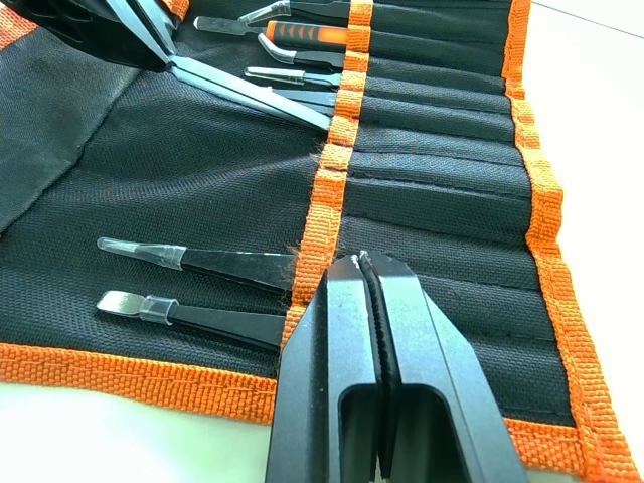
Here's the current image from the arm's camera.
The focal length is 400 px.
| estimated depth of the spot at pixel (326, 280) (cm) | 7.3 |
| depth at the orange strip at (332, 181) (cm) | 12.2 |
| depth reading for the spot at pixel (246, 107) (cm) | 14.0 |
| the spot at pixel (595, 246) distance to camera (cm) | 12.0 |
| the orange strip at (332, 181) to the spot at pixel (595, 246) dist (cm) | 8.4 |
